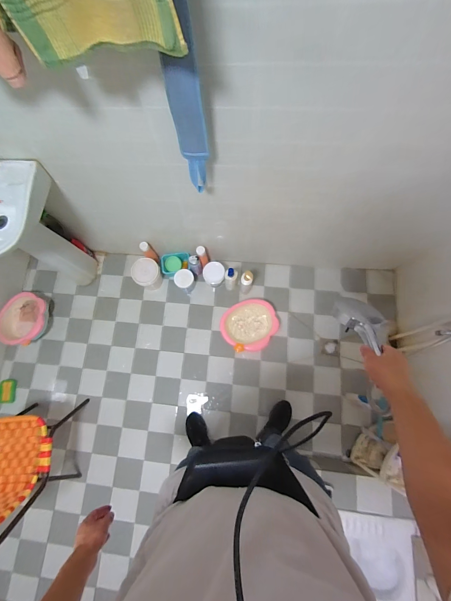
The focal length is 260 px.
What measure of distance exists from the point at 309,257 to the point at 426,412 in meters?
1.310

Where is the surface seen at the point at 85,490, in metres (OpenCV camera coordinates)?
(-0.775, 1.048, 1.323)

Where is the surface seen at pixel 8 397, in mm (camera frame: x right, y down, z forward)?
(-1315, 588, 1460)

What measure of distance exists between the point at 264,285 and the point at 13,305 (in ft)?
5.155

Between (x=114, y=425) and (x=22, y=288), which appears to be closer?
(x=114, y=425)

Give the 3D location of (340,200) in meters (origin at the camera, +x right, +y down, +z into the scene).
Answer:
(0.585, -0.504, 1.377)

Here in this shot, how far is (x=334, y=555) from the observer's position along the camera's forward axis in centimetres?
34.4

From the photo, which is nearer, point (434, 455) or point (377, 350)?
point (434, 455)

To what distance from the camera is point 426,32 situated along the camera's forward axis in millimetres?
893

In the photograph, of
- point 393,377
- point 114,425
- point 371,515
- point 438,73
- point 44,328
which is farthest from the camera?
point 44,328

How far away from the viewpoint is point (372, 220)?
1369 mm

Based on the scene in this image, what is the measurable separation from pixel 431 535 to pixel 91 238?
1.783 meters

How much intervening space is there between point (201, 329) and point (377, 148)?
1.225 metres

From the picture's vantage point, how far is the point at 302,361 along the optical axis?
5.096 feet

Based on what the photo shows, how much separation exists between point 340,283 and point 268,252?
1.641ft

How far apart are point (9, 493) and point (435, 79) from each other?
2304mm

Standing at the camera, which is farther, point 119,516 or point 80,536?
point 119,516

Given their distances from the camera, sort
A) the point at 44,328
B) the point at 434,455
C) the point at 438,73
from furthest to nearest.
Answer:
the point at 44,328 > the point at 438,73 > the point at 434,455

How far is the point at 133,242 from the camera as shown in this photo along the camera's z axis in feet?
5.320

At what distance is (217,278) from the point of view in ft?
5.235

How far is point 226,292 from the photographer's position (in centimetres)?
163.3

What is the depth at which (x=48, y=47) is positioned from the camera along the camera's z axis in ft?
1.965

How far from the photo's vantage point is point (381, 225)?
1362 mm
